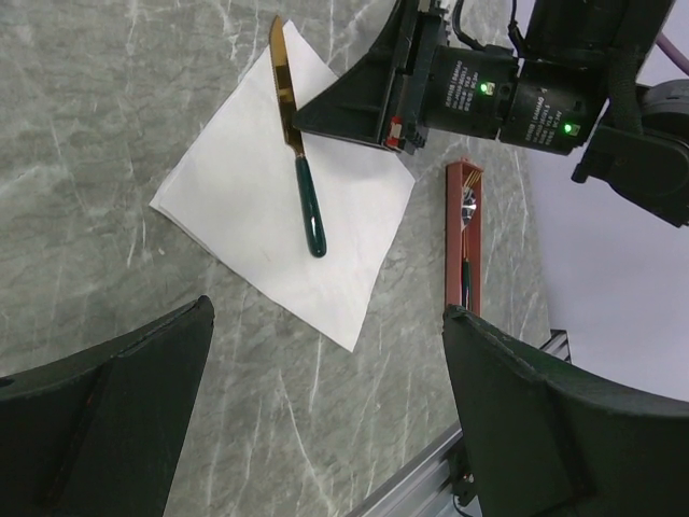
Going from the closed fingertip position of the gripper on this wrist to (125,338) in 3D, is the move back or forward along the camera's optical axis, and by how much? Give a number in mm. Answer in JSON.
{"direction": "back", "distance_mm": 44}

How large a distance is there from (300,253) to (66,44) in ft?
0.659

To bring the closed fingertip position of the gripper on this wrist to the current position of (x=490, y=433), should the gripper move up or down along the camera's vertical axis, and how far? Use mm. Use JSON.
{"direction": "down", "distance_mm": 25}

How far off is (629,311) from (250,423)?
0.631m

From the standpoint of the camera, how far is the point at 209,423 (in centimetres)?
28.5

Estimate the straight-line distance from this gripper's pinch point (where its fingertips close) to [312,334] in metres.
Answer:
0.207

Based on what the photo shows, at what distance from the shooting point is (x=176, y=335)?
11.8 centimetres

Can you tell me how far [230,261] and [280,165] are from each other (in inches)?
3.48

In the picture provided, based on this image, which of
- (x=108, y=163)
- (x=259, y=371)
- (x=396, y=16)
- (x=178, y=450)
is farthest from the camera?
(x=259, y=371)

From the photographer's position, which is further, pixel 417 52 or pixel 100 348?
pixel 417 52

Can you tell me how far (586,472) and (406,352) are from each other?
0.377 meters

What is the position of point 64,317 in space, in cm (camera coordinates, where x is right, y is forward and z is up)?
(-15.5, 23.1, -3.1)

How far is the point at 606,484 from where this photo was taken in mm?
60

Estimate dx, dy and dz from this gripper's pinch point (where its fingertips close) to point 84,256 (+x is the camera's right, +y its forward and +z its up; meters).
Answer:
(-0.142, 0.090, 0.020)

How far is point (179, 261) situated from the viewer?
277mm

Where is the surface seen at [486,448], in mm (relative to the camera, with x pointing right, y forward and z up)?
(36, 106, -47)

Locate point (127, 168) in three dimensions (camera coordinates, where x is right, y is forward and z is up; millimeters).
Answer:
(-133, 258, 57)

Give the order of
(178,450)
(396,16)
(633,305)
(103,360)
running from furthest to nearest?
(633,305) → (396,16) → (178,450) → (103,360)

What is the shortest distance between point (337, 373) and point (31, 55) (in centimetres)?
30.1

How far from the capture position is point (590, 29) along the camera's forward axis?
23.0cm

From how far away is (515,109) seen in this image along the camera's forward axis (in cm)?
27.2

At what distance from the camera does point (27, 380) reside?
0.255ft

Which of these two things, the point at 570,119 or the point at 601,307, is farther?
the point at 601,307

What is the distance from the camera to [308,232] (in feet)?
1.130

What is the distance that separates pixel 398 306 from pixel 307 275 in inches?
4.85

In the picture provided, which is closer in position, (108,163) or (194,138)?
(108,163)

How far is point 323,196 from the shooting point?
0.364 metres
